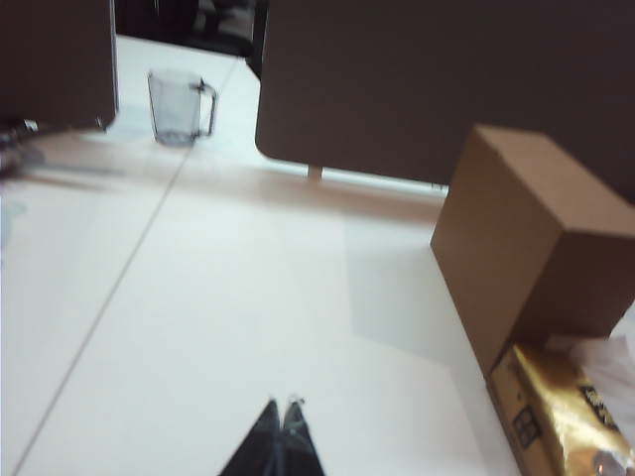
Query: Which of the spot at (499, 95) and the spot at (14, 382) is at the front, depth-wise?
[A] the spot at (14, 382) [B] the spot at (499, 95)
Result: [A] the spot at (14, 382)
Query: is the spot at (172, 356) behind the spot at (330, 311) depth-wise
[A] Yes [B] No
Result: [B] No
Query: What's farther from the viewpoint: the spot at (310, 307) or the spot at (207, 216)?
[A] the spot at (310, 307) [B] the spot at (207, 216)
Result: [B] the spot at (207, 216)
Query: The spot at (70, 329): less than 0.81 meters from camera?
[A] No [B] Yes
Result: [B] Yes
